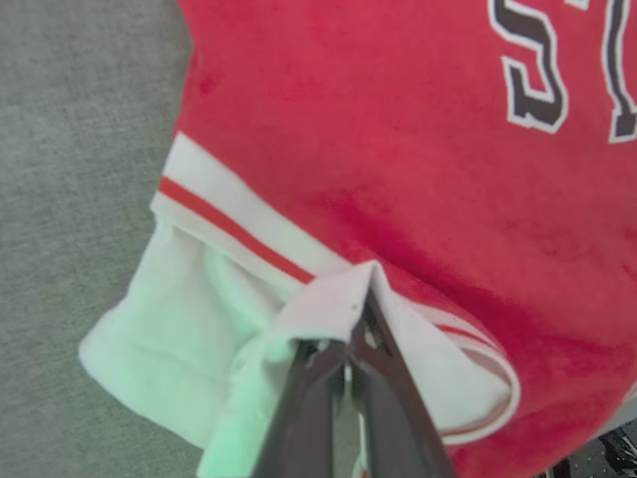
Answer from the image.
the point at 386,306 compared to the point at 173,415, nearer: the point at 386,306
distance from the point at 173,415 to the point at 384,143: 107 mm
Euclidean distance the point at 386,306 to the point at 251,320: 41 mm
